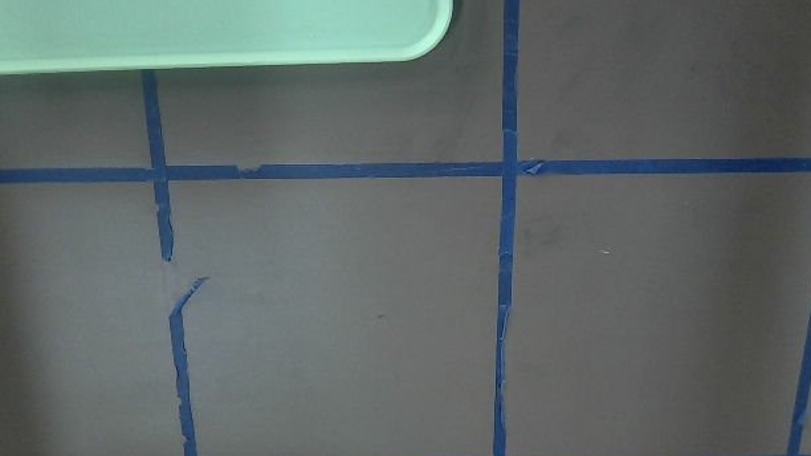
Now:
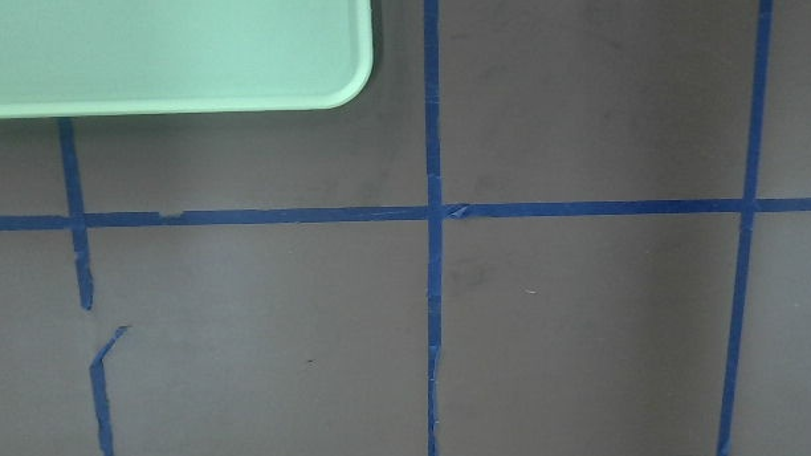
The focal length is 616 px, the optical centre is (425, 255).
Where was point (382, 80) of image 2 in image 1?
[460, 31]
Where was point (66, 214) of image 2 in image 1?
[149, 166]
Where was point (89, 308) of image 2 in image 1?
[169, 259]
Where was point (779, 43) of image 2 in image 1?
out of view
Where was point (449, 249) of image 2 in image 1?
[523, 207]
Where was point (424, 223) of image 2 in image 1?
[498, 179]
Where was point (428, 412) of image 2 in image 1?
[497, 371]
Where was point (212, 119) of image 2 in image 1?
[290, 72]
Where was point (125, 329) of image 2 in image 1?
[203, 280]
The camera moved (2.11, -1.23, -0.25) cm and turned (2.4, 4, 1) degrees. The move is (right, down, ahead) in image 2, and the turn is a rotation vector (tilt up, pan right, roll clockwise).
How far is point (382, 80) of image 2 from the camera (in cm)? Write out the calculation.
Match in image 1: (460, 31)
Lens distortion: small
Corrected for the turn = (460, 31) rotated by (-2.4, -4, -1) degrees = (413, 60)
Shift in x = 413 − 382 = 31 px
Pixels from centre = 413 − 425 = -12 px
Depth = (focal length × move right − pixels from centre × move ahead) ÷ shift = (616 × 2.11 − (-12) × (-0.25)) ÷ 31 = (1299.76 − 3) ÷ 31 = 1296.76 ÷ 31 = 41.8 cm
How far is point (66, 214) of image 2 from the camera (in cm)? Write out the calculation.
Match in image 1: (149, 166)
Lens distortion: small
Corrected for the turn = (149, 166) rotated by (-2.4, -4, -1) degrees = (96, 195)
Shift in x = 96 − 66 = 30 px
Pixels from centre = 96 − 425 = -329 px
Depth = (focal length × move right − pixels from centre × move ahead) ÷ shift = (616 × 2.11 − (-329) × (-0.25)) ÷ 30 = (1299.76 − 82.25) ÷ 30 = 1217.51 ÷ 30 = 40.6 cm
